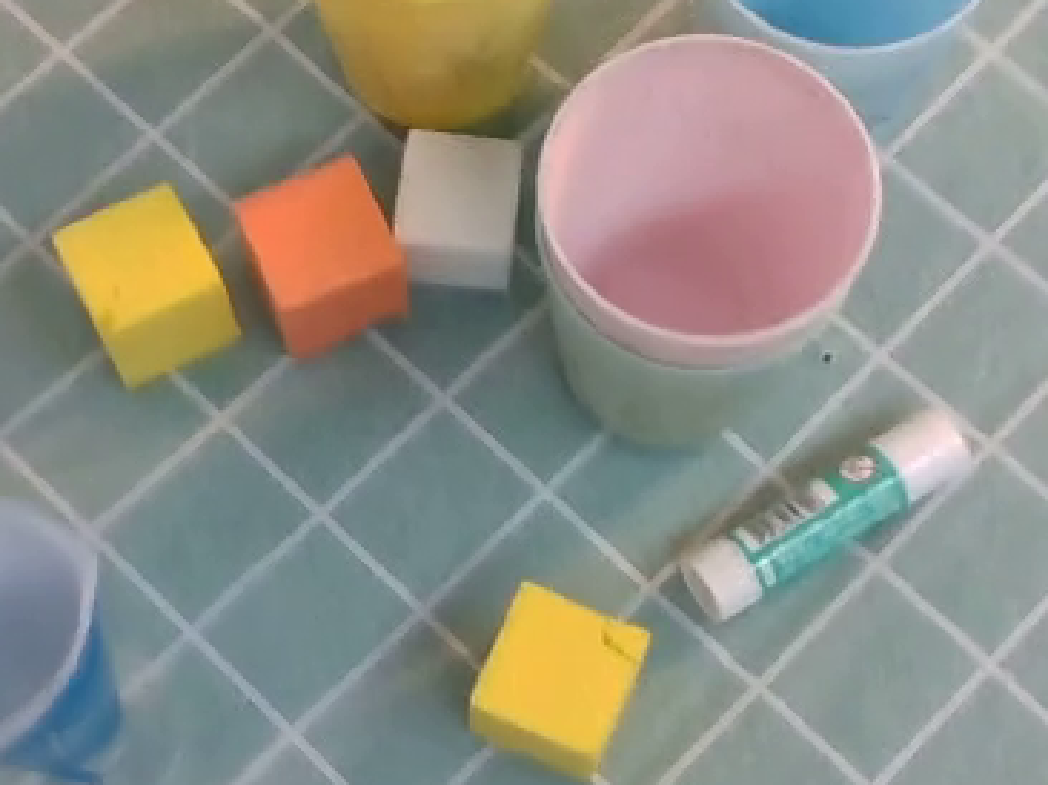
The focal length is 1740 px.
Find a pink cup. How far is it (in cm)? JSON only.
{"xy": [711, 173], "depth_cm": 43.9}
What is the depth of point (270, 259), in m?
0.460
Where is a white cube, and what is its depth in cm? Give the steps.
Position in the image: (462, 181)
Endpoints: (448, 284), (465, 136)
Size in the image = √((465 - 448)² + (284 - 136)²) = 149 px
Actual size ≈ 4.1 cm
Depth = focal length × actual size / size in the image = 1740 × 4.1 / 149 = 47.9 cm
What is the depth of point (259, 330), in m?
0.493
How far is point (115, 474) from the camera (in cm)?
47.9
